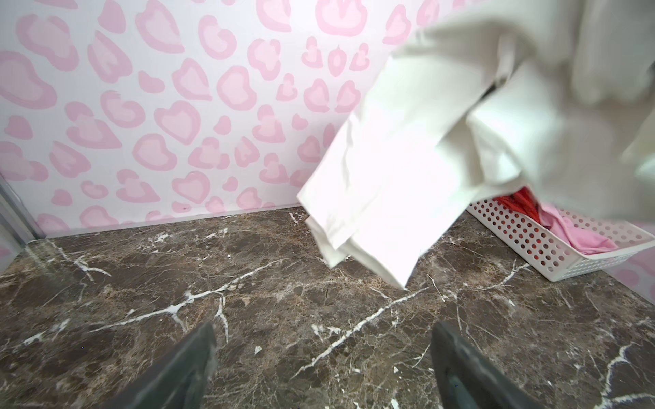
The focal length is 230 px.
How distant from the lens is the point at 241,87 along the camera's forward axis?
0.426m

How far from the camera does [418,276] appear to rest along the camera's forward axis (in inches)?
17.31

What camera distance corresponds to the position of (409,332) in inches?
13.90

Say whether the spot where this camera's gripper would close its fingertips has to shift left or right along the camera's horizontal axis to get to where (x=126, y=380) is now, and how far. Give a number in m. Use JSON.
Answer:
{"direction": "left", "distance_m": 0.232}

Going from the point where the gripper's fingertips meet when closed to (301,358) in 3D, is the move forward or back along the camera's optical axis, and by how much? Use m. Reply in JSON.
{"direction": "forward", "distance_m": 0.216}

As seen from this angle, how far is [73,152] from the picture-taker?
1.301 ft

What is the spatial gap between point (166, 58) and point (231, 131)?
14.3cm

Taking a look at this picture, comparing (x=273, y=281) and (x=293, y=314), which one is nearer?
(x=293, y=314)

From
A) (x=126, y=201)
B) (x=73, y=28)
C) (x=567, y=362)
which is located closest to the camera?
(x=73, y=28)

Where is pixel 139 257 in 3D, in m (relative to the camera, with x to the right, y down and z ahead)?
(-0.323, 0.089, 0.409)

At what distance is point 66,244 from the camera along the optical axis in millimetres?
414

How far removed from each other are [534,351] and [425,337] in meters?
0.169

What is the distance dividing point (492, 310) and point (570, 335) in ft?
0.387

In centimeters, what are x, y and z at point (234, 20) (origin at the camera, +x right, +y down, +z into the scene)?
(-14.0, -27.9, 37.3)

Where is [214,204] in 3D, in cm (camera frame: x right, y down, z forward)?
(-24.5, 0.1, 53.4)

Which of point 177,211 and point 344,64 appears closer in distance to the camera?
point 344,64

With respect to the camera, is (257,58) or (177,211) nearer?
(257,58)

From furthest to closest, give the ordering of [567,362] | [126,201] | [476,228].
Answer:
1. [476,228]
2. [126,201]
3. [567,362]

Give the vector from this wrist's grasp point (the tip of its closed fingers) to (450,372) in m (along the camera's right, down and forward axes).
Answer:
(0.047, 0.006, -0.013)

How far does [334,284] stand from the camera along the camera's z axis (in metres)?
0.406

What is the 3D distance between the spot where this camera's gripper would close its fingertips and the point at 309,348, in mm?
267

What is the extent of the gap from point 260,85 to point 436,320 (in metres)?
0.496

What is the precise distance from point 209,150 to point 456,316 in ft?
1.763

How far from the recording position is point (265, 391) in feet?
0.914

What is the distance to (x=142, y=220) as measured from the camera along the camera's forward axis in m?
0.499

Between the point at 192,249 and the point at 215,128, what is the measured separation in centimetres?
22.3

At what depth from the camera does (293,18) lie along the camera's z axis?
1.302 ft
